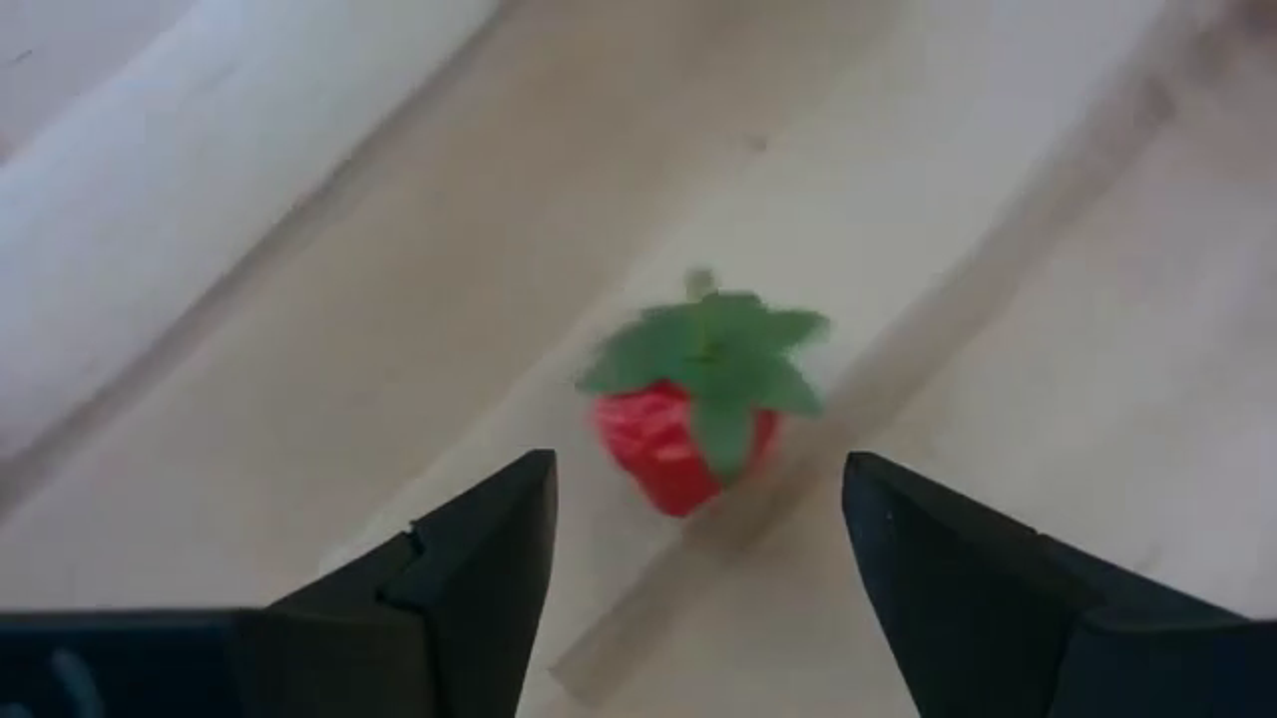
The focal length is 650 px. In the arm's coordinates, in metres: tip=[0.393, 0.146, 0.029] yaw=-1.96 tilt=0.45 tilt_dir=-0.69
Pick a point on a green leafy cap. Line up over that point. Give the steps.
Green leafy cap: at (719, 363)
Going straight down, the gripper lands at: (703, 477)
Gap right in the picture ≈ 0.002 m
Gap up in the picture ≈ 0.019 m
Picture right, in the arm's axes = (cos(yaw), sin(yaw)) = (cos(-1.96), sin(-1.96)) = (-0.379, -0.925)
Picture up, in the arm's axes = (-sin(yaw), cos(yaw)) = (0.925, -0.379)
Move = gap right × picture right + gap up × picture up = 0.002 × (-0.379, -0.925) + 0.019 × (0.925, -0.379) = (0.017, -0.009) m
New position = tip + move = (0.393, 0.146) + (0.017, -0.009) = (0.410, 0.137) m
Length of the move = √(0.017² + (-0.009)²) = 0.019 m
Already lined up (within 0.02 m)? 0.019 < 0.02, so yes
